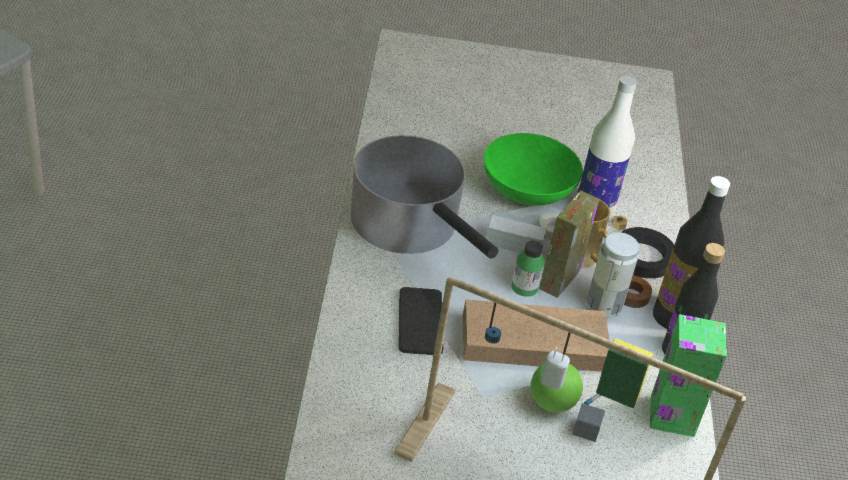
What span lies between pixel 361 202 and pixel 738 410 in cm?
81.9

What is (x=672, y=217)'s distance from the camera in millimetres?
2398

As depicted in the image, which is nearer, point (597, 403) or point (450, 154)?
point (597, 403)

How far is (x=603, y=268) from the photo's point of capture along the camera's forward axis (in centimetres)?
210.0

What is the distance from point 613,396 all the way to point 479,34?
2711mm

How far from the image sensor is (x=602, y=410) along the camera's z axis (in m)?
1.956

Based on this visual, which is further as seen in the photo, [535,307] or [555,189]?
[555,189]

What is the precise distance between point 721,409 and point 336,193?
1217mm

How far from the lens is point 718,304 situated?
339.6cm

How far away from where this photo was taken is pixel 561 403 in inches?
76.72

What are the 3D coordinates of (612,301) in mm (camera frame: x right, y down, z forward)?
(320, 105, 2135)

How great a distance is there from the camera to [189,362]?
3024 millimetres

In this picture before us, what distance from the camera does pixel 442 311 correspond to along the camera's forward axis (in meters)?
1.779

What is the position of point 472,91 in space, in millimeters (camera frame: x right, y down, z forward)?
(102, -312, 2640)

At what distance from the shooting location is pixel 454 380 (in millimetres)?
2019

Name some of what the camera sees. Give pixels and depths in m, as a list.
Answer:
- jar [613, 274]: 2.095 m

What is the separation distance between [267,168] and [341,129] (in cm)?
29.9

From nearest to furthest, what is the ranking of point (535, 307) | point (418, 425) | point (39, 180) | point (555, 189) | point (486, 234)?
point (418, 425)
point (535, 307)
point (486, 234)
point (555, 189)
point (39, 180)
